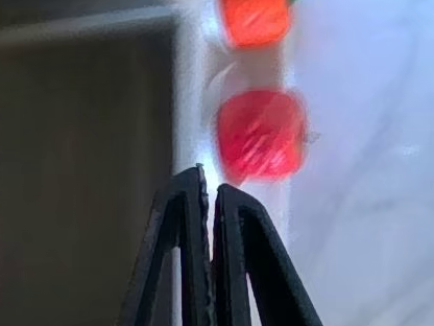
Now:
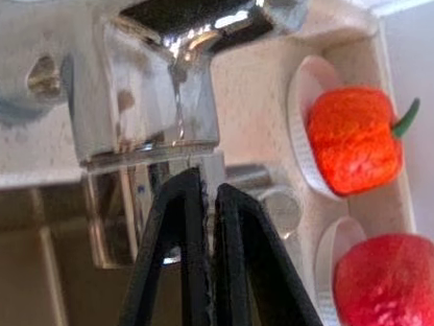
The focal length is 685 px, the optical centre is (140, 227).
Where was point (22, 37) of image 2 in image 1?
out of view
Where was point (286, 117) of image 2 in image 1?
out of view
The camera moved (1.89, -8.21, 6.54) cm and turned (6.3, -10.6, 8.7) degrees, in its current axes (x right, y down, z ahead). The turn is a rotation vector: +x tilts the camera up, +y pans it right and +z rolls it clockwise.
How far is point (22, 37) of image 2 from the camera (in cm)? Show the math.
In image 1: out of view, so can't triangulate
Estimated depth ≈ 22.9 cm
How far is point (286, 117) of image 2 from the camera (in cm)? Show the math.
In image 1: out of view, so can't triangulate
Estimated depth ≈ 48.4 cm
